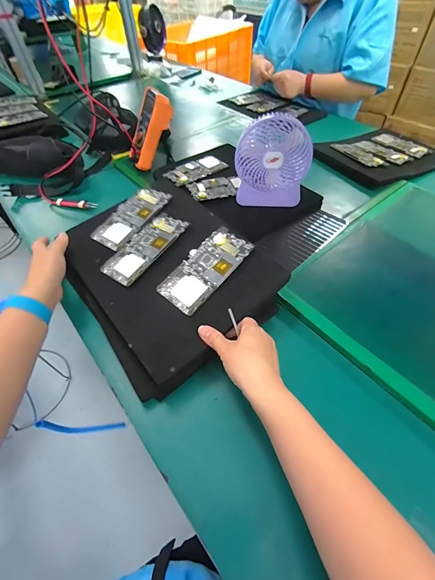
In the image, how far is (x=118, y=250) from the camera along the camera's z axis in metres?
0.475

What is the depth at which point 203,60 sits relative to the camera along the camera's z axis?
1520mm

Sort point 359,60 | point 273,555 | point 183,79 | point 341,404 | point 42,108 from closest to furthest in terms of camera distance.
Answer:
point 273,555 → point 341,404 → point 359,60 → point 42,108 → point 183,79

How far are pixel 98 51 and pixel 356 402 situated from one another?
78.80 inches

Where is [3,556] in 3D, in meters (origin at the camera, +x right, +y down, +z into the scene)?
(-0.637, 0.794, 0.826)

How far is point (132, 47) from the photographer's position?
1.148 metres

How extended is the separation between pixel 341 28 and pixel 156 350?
3.672 feet

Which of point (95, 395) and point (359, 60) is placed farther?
point (95, 395)

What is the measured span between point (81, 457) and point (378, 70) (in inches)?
64.24

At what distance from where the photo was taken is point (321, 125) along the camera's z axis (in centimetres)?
85.1

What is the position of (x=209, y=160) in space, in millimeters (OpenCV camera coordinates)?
(-22, -338, 723)

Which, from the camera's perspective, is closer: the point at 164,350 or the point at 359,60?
the point at 164,350

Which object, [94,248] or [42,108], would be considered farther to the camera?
[42,108]

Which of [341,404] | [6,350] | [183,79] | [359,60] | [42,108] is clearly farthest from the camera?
[183,79]

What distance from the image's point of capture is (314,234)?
2.003 ft

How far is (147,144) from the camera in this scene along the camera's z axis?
0.686 meters

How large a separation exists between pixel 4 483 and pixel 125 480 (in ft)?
1.274

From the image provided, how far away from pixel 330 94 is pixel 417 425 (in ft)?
3.408

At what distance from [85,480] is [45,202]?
3.025 ft

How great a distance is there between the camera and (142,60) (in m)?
1.195

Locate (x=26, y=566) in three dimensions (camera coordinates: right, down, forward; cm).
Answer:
(-57.5, 82.9, 83.4)

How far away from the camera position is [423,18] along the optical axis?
1076mm

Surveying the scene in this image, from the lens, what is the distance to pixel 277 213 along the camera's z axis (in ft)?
1.962
